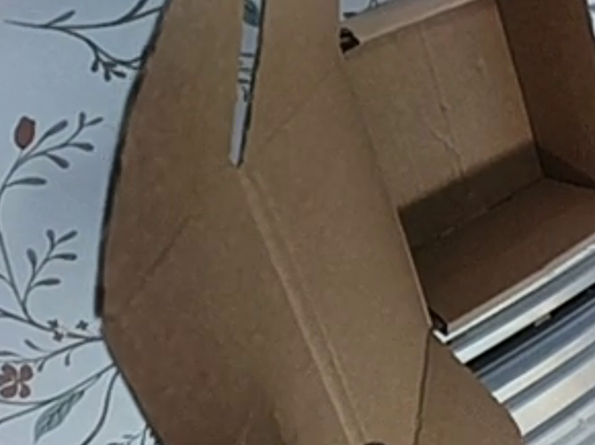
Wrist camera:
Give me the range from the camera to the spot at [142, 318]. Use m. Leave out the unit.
0.080
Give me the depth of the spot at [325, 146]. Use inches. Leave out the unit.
6.8
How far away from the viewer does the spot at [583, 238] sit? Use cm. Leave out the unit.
26.4
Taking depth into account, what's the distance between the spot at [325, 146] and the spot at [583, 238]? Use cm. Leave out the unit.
14.2
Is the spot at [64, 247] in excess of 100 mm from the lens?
Yes
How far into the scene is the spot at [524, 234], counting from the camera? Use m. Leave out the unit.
0.282
